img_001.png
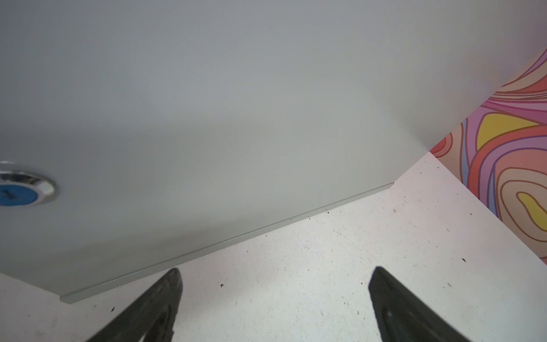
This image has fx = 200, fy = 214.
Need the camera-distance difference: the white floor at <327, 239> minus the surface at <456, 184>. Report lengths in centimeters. -21.0 centimeters
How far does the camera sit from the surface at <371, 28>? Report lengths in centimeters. 10.3 centimeters
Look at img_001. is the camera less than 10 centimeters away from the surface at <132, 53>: yes
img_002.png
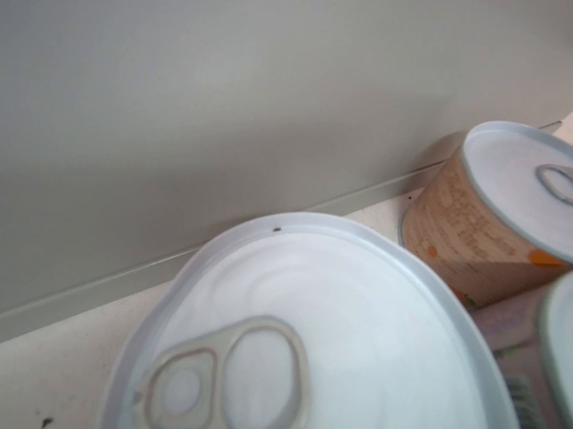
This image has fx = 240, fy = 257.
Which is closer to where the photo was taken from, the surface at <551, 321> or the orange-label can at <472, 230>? the surface at <551, 321>
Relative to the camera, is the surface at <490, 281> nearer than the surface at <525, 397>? no
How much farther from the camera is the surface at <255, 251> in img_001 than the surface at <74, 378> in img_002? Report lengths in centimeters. 17.3 centimeters
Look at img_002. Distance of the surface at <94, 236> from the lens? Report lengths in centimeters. 8.8 centimeters
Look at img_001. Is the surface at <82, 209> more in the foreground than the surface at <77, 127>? no
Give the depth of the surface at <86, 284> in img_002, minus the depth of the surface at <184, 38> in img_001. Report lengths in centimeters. 3.2 centimeters
